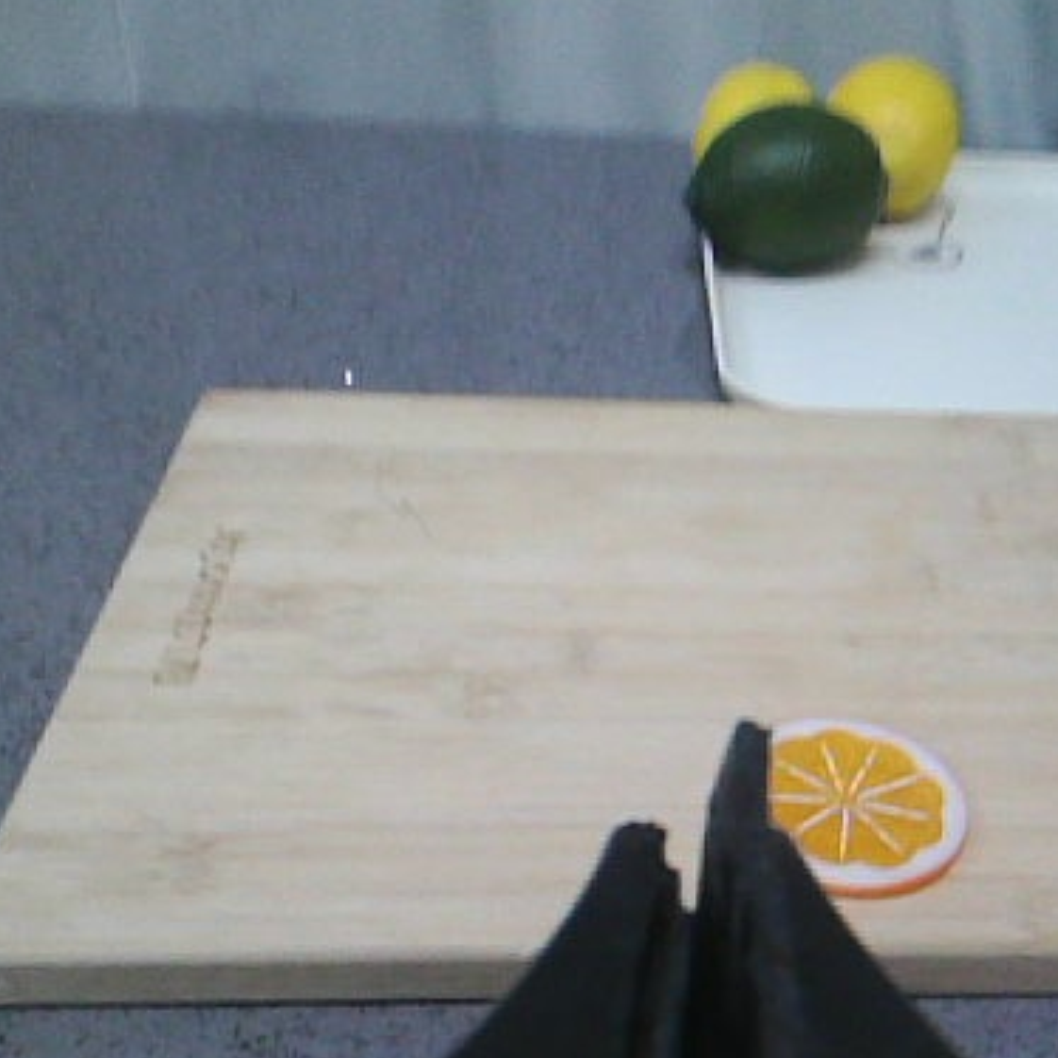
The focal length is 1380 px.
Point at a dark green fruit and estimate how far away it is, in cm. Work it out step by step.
Position in the image: (785, 190)
Opposite edges: (708, 151), (868, 231)
Size in the image = √((868 − 708)² + (231 − 151)²) = 179 px
Real size ≈ 7.7 cm
Distance from the camera = focal length × real size / size in the image = 1380 × 7.7 / 179 = 59.4 cm
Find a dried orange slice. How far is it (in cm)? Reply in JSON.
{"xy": [867, 801], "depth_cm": 33.2}
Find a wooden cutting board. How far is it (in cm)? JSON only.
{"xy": [414, 643], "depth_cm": 37.6}
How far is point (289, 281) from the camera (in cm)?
59.8
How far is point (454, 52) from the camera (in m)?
0.732
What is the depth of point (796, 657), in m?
0.382
